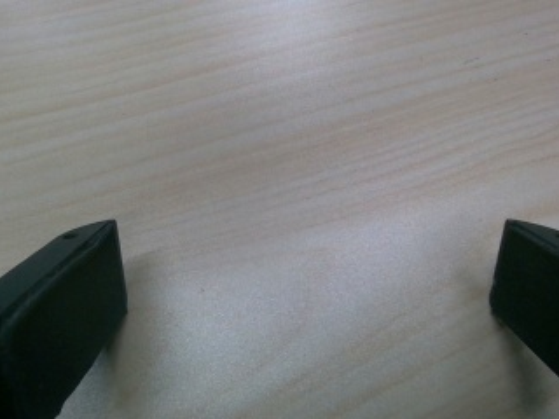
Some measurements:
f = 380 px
<question>How far away does the spot at pixel (310, 39) sit from the point where this was shot?</question>
<answer>The spot at pixel (310, 39) sits about 5.6 inches away.</answer>
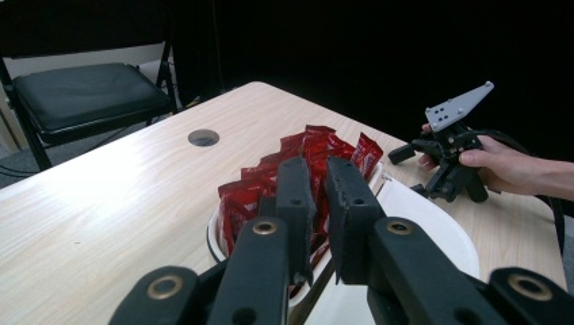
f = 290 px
<question>How far away does the spot at pixel (102, 309) sit from the point where this was shot?</question>
<answer>The spot at pixel (102, 309) sits about 10.1 inches away.</answer>
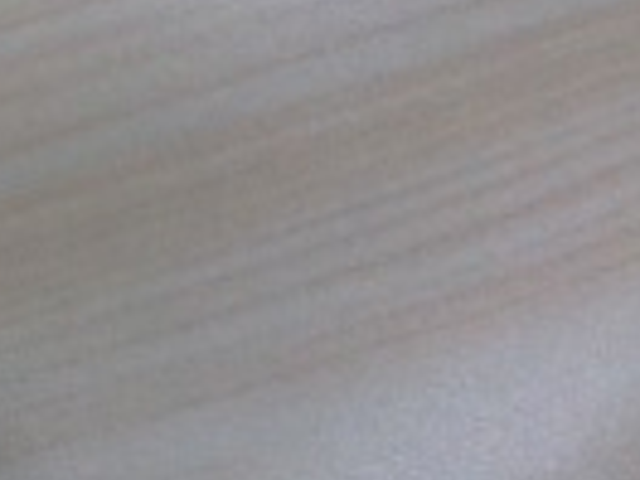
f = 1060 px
<question>How far away does the spot at pixel (385, 176) sit from the point where this was shot?</question>
<answer>The spot at pixel (385, 176) sits about 4.9 inches away.</answer>
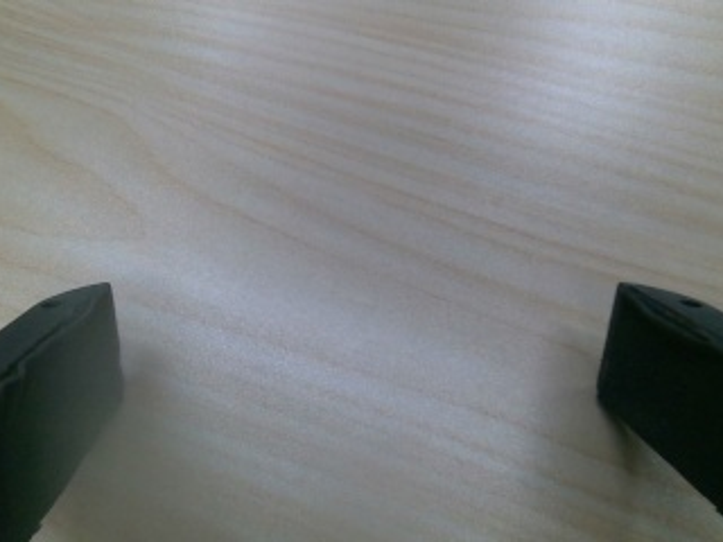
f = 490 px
<question>How far away does the spot at pixel (80, 238) sit from the point where this was shot?</question>
<answer>The spot at pixel (80, 238) sits about 4.3 inches away.</answer>
